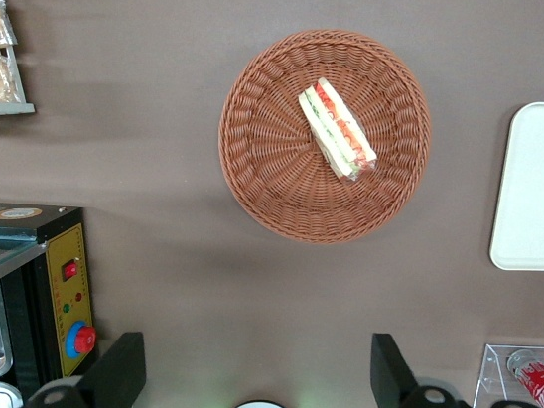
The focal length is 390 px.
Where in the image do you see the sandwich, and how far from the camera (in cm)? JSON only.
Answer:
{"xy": [339, 132], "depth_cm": 48.3}

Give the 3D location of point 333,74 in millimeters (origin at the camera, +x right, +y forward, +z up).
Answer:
(87, 548, 183)

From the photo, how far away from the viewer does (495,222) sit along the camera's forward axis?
0.593 m

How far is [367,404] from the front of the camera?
69.4 centimetres

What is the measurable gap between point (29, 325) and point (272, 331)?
1.188 ft

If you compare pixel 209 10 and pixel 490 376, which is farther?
pixel 490 376

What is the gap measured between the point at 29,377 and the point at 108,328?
147 mm

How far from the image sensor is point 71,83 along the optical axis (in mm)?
587

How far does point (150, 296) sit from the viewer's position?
666mm

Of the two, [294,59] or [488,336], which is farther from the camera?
[488,336]

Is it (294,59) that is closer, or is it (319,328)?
(294,59)

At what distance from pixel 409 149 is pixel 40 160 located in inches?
22.19

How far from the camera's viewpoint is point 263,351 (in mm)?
679

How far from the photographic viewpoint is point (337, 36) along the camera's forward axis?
49.5cm

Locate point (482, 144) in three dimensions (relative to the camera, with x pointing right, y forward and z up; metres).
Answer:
(0.319, 0.568, 0.090)

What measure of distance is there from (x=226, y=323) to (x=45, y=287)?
0.284 m

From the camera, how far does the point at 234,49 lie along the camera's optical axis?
56.0 cm

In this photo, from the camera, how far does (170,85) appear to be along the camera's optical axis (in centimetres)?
57.8
